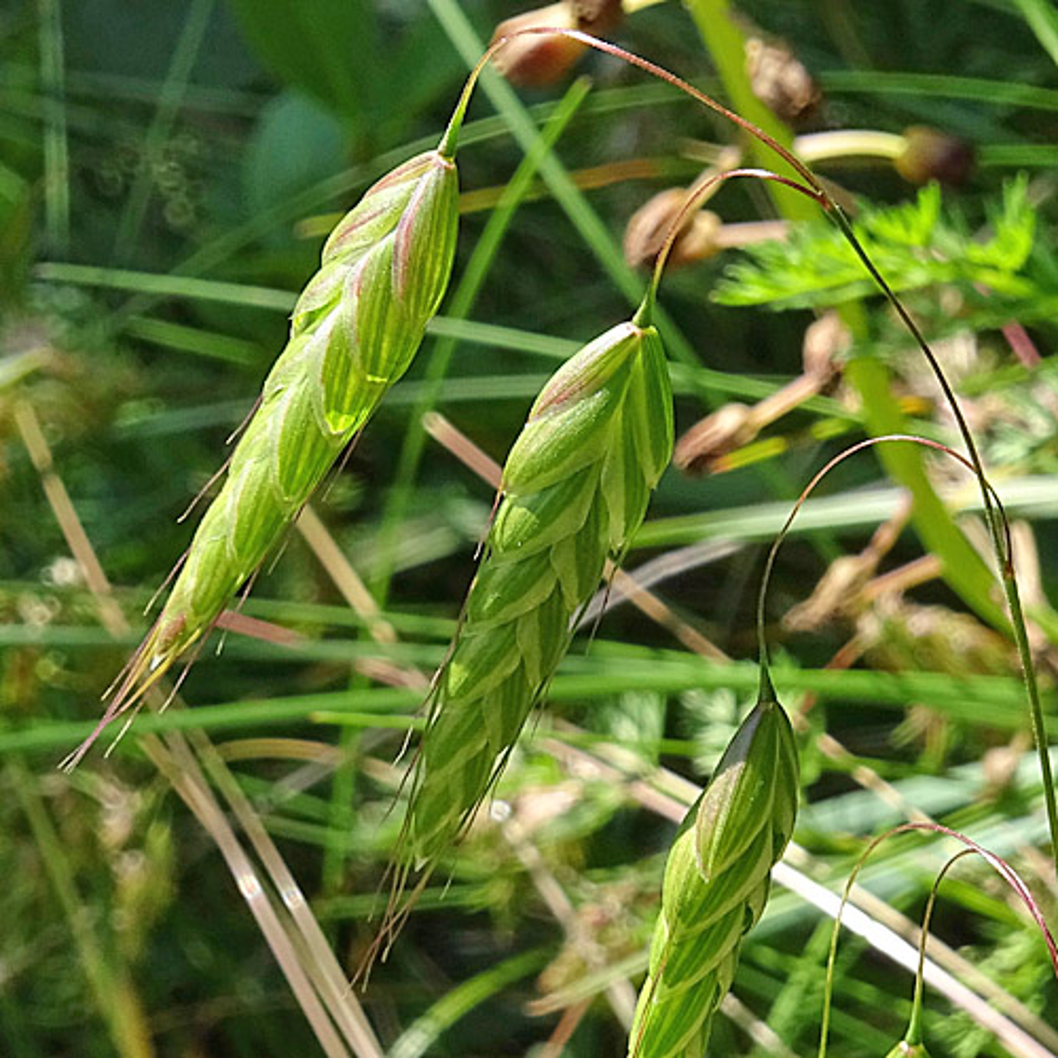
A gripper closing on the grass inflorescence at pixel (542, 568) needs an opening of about 0.4 centimetres.
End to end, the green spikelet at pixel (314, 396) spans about 2.6 centimetres.
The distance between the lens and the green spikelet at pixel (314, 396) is 8.8 centimetres.
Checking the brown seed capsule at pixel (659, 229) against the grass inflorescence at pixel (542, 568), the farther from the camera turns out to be the brown seed capsule.
